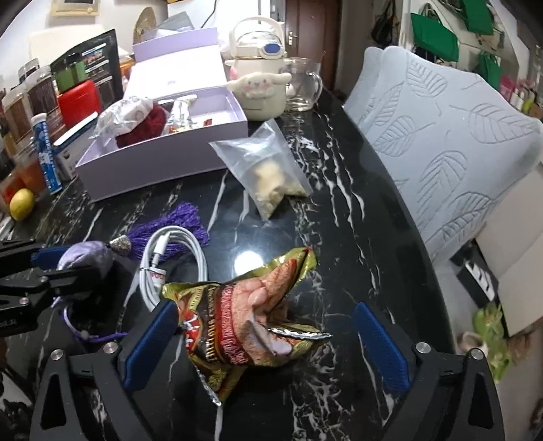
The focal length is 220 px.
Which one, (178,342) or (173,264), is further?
(173,264)

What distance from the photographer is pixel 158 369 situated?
0.109m

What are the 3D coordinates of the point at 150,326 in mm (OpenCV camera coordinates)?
(-52, 44, 76)

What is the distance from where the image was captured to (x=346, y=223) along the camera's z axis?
0.203 meters

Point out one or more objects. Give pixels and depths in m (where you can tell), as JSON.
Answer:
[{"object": "cream kettle", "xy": [257, 81], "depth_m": 0.287}, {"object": "lemon", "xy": [20, 204]}, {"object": "leaf-patterned chair", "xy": [451, 142]}, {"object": "glass mug", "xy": [304, 84]}, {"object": "crumpled gold-and-red snack bag", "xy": [243, 314], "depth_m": 0.096}]

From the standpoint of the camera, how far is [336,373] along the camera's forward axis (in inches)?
4.44

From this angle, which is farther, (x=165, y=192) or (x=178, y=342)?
(x=165, y=192)

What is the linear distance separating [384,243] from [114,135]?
37.0 centimetres

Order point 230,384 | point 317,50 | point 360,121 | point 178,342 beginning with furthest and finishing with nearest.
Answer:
point 317,50 > point 360,121 > point 178,342 > point 230,384

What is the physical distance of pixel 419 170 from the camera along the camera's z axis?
0.323 metres

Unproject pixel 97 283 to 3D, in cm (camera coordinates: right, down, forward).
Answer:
(-13.1, 4.5, 12.3)

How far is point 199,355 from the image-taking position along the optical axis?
0.091 metres

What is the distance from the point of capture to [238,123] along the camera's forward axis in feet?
0.743

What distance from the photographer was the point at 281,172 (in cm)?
20.0

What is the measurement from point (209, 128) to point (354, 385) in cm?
26.5

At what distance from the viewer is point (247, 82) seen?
0.288m

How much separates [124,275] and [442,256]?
416mm
